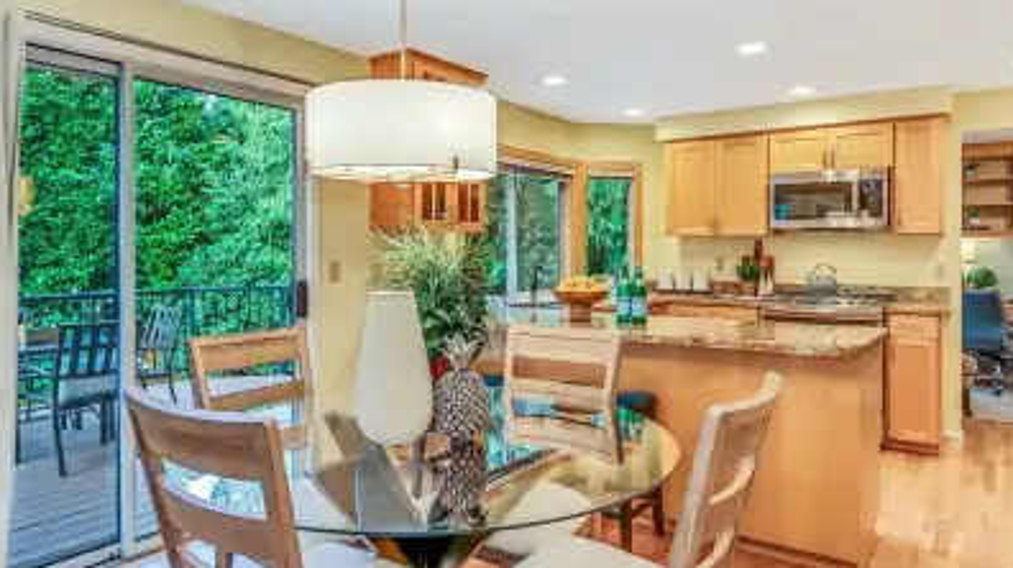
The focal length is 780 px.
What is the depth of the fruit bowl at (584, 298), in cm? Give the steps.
Edge pixels: (553, 292), (607, 296)
Actual size ≈ 27.4 cm
Size in pixels = √((607 - 553)² + (296 - 292)²) = 54 px
Distance from the camera = focal length · actual size / size in pixels = 780 · 27.4 / 54 = 395.8 cm
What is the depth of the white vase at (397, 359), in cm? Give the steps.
Edge pixels: (393, 290), (392, 446)
Actual size ≈ 40.5 cm
Size in pixels = √((393 - 392)² + (446 - 290)²) = 156 px
Distance from the camera = focal length · actual size / size in pixels = 780 · 40.5 / 156 = 202.5 cm
